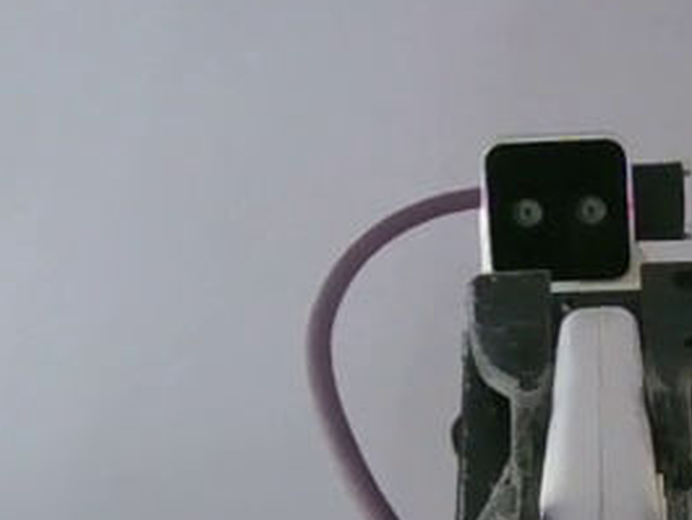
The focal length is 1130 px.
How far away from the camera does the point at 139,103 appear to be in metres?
0.68

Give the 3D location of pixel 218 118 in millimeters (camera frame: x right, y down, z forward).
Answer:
(-66, -78, 682)

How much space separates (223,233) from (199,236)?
0.042 feet

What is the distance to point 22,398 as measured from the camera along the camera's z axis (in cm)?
71.4

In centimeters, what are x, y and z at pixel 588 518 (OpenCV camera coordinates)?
(2.9, 3.2, 13.5)

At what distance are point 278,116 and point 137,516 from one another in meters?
0.26

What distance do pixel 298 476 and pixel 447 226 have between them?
0.611ft

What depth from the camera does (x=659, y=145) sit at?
0.71m

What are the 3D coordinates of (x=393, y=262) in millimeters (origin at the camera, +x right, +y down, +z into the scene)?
(31, 2, 713)

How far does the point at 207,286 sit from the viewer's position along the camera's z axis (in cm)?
70.5

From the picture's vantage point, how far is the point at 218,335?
71.3 centimetres

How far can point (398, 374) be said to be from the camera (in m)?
0.73

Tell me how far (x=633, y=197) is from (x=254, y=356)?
0.43m

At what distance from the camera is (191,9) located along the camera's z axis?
0.67 meters

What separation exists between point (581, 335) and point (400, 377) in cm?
53.4

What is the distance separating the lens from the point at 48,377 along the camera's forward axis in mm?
713

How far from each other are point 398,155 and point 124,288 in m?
0.17

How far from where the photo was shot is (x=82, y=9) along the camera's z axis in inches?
26.02

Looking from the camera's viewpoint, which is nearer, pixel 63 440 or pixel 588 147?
pixel 588 147
